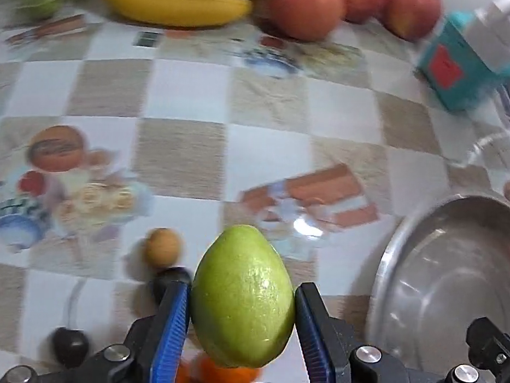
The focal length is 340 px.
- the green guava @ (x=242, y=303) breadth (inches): 1.4
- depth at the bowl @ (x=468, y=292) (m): 0.230
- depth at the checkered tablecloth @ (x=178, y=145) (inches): 9.6
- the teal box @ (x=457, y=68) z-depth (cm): 26.5
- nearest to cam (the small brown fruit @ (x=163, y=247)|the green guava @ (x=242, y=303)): green guava
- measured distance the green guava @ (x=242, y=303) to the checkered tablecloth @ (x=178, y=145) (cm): 16.7
